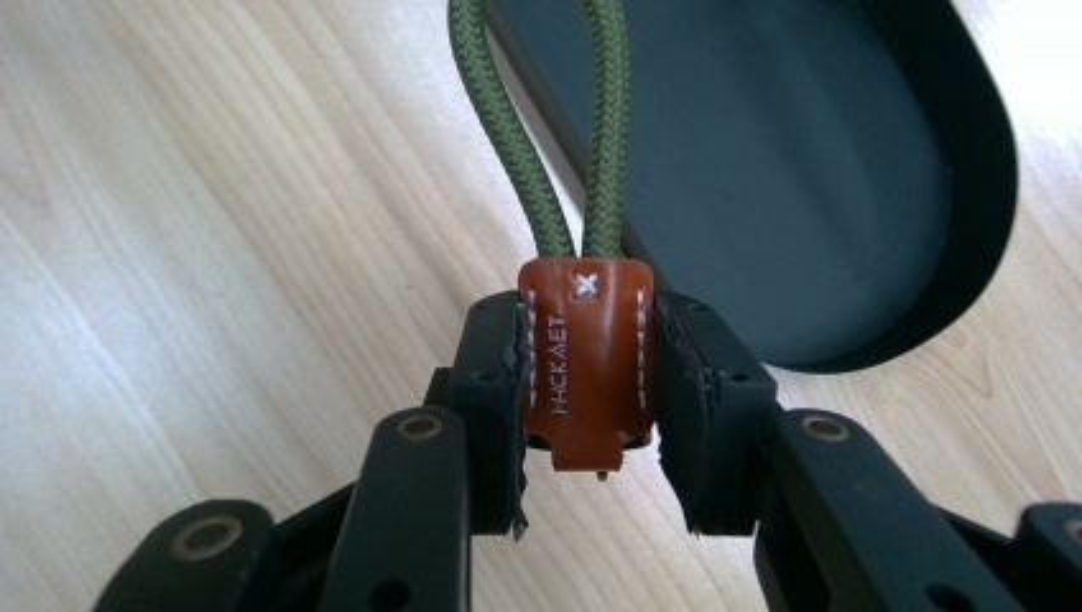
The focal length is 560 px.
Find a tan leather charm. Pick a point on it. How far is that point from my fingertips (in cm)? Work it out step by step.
Where the fingertips would meet: pixel (583, 348), depth: about 11.2 cm
Tan leather charm: pixel (588, 297), depth: about 9.3 cm
Ahead = object depth - fingertip depth = 9.3 - 11.2 = -1.9 cm
Right of the fingertips: about -0.1 cm
Down from the fingertips: about -1.0 cm
Distance = sqrt(ahead^2 + right^2 + down^2) = sqrt((-1.9)^2 + (-0.1)^2 + (-1.0)^2) = 2.1 cm
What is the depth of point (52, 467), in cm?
20.8
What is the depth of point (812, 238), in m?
0.234
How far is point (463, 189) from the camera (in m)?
0.224
